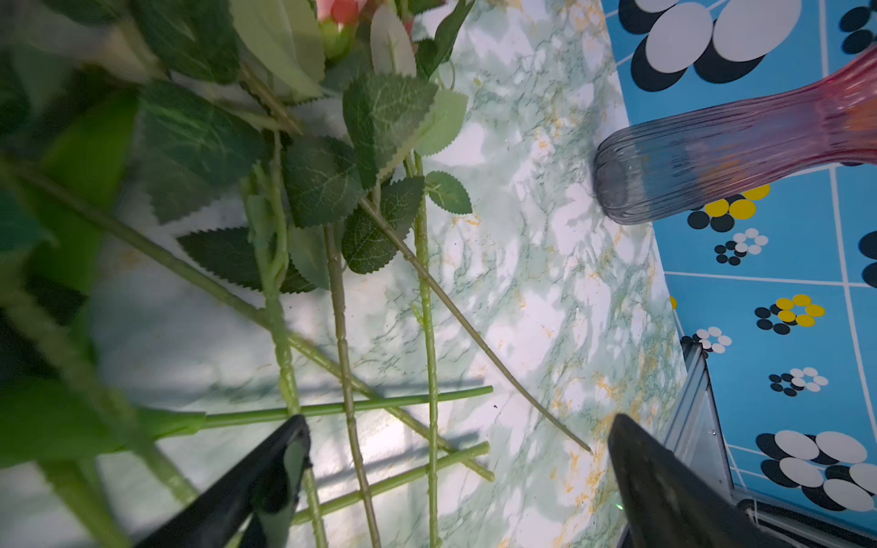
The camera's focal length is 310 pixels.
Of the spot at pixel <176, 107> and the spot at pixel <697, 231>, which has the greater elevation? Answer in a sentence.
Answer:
The spot at pixel <176, 107> is higher.
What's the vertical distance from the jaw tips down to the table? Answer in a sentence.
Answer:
I'd estimate 9.2cm.
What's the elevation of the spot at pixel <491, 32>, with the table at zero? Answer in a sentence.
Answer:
Its height is 0.0cm.
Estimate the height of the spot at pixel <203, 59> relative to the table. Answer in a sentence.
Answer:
Its height is 5.8cm.
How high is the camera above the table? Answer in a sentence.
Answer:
It's 17.2cm up.
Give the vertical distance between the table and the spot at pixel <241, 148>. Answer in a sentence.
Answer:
Its height is 7.0cm.
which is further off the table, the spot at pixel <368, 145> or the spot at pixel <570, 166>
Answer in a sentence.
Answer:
It's the spot at pixel <368, 145>.
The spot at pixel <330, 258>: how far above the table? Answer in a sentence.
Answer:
Its height is 1.7cm.
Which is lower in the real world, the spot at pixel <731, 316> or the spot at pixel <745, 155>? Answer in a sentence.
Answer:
The spot at pixel <731, 316> is lower.
